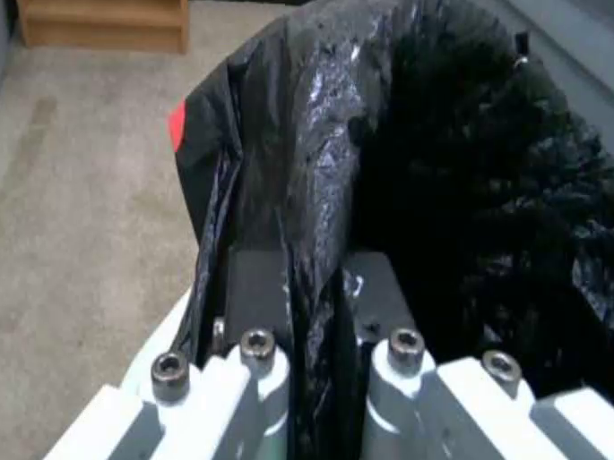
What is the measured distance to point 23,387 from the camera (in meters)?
0.503

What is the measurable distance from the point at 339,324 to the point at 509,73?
0.438ft

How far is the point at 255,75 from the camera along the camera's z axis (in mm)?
145

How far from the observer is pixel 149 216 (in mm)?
729

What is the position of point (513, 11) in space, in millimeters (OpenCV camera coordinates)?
(488, -391, 1105)

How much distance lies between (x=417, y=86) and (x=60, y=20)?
43.99 inches

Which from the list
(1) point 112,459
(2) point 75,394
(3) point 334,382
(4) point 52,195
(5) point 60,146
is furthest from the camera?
(5) point 60,146

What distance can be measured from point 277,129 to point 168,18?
107.7 cm

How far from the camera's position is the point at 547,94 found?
195 millimetres

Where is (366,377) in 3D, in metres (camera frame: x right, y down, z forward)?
(0.012, 0.022, 0.087)

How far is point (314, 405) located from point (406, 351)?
0.026m

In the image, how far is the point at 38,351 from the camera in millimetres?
537

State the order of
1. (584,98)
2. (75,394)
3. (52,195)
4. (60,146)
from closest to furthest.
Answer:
(75,394) < (52,195) < (60,146) < (584,98)

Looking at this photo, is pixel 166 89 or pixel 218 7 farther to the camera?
pixel 218 7

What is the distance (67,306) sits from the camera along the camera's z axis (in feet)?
1.930

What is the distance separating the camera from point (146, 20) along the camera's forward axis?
3.492 feet

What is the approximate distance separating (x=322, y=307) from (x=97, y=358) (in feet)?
1.774

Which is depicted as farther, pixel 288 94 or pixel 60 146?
pixel 60 146

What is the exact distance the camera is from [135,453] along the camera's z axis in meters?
0.072

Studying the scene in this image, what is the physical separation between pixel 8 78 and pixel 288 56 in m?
1.050

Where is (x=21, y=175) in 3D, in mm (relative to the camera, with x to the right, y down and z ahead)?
(-508, -73, 735)

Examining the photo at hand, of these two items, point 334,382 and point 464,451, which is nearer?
point 464,451

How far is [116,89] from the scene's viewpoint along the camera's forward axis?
96.1cm
